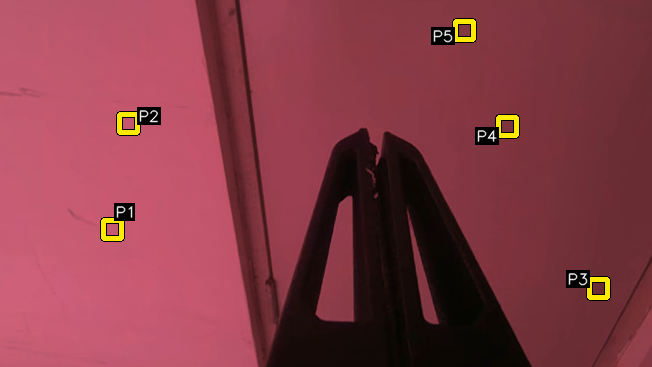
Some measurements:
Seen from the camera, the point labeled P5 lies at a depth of 56.0 centimeters.
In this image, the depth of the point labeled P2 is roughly 66.8 centimeters.
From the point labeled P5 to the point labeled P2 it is 39.0 centimeters.
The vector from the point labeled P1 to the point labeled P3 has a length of 67.1 centimeters.
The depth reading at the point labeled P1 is 80.3 centimeters.
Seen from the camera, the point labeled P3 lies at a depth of 77.2 centimeters.
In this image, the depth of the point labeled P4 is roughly 62.5 centimeters.
